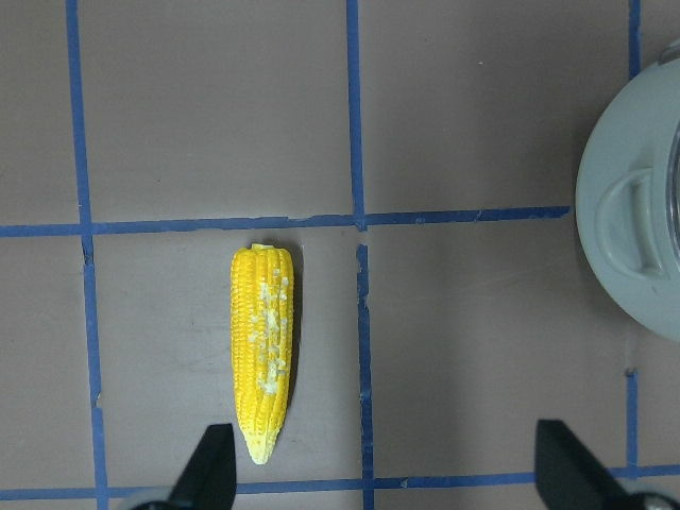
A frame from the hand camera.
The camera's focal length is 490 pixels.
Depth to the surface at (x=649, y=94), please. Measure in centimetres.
34.4
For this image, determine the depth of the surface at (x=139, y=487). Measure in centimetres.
44.1
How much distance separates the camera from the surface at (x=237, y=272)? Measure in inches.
15.4
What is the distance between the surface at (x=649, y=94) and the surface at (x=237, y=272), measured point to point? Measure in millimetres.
328
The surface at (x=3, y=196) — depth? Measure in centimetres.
42.4
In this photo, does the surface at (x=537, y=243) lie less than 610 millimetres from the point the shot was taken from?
yes
